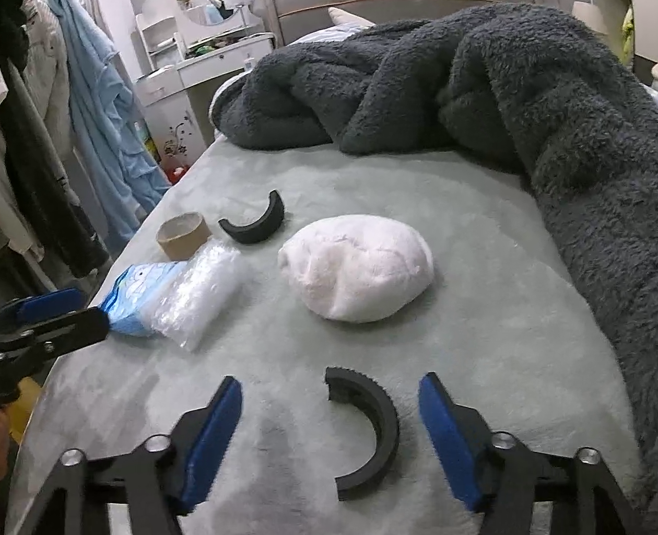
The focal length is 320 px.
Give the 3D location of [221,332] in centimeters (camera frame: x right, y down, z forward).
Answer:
(-6.0, 3.5, 16.8)

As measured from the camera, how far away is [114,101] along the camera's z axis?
32.87 inches

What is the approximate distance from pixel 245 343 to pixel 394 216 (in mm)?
132

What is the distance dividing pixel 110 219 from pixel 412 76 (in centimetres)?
118.3

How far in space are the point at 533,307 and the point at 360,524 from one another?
130 mm

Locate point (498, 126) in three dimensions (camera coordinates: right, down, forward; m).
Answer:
(0.133, -0.115, 0.211)

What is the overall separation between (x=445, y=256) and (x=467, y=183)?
0.100 meters

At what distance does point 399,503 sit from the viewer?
8.8 cm

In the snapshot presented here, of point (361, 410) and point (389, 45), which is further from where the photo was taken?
point (389, 45)

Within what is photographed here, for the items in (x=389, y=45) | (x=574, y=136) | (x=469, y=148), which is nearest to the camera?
(x=574, y=136)

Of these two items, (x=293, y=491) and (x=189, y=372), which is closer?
(x=293, y=491)

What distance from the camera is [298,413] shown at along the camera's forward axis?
12.4 centimetres

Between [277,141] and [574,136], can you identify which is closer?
[574,136]

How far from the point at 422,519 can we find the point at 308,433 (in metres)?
0.057

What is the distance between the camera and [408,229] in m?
0.160

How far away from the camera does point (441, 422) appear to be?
0.278ft

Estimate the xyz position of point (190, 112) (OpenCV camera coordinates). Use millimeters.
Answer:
(-718, -824, 1422)

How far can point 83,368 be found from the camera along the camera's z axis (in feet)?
0.547

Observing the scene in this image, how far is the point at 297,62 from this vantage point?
1.022ft

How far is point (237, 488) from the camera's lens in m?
0.101

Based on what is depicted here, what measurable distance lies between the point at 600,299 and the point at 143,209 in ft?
4.759

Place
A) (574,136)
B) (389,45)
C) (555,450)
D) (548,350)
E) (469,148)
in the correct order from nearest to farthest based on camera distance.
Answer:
(555,450) < (548,350) < (574,136) < (469,148) < (389,45)

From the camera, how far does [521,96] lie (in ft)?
0.536
